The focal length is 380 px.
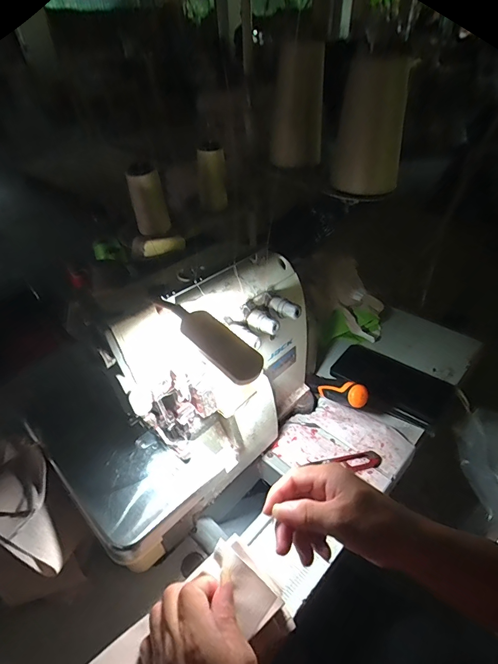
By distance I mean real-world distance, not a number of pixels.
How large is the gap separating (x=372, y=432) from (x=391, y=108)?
1.369 feet

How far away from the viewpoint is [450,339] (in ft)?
2.114

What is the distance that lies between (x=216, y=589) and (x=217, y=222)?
0.589 metres

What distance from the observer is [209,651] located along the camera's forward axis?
0.248m

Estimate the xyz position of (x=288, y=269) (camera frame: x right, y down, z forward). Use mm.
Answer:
(45, -72, 435)

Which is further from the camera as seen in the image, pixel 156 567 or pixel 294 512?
pixel 156 567

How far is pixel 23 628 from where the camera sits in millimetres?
338

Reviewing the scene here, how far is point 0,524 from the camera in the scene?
0.354 metres

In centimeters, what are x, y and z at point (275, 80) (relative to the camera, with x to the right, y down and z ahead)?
(4.2, -39.3, 59.5)

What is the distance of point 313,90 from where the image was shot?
56.8 cm

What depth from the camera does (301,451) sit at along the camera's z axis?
0.483m

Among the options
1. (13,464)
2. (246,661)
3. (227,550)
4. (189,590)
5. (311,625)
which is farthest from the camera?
(311,625)

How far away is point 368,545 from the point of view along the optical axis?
0.280 m

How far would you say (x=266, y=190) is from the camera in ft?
2.390

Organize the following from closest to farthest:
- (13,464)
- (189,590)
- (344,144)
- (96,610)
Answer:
(189,590), (96,610), (13,464), (344,144)

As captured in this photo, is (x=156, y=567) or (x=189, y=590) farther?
(x=156, y=567)

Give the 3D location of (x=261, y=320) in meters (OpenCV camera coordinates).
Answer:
(0.013, -0.012, 0.391)

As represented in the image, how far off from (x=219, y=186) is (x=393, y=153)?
0.935 ft

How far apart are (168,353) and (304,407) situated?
0.860 feet

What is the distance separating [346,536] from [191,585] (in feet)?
0.397

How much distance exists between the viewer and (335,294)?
0.623 m

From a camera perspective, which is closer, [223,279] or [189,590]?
[189,590]

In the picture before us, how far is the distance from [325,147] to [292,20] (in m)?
0.206
